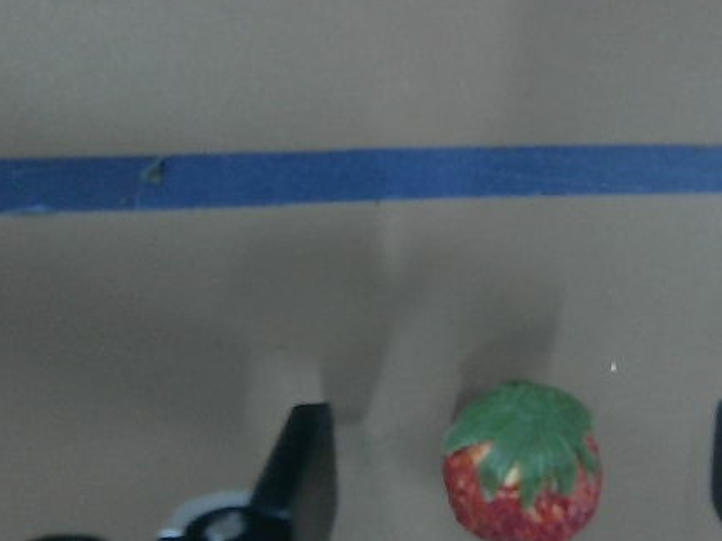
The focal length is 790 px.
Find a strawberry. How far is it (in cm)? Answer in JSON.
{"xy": [523, 471], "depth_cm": 14.3}
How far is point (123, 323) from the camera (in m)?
0.14
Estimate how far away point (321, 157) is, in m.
0.14
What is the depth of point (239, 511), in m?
0.11
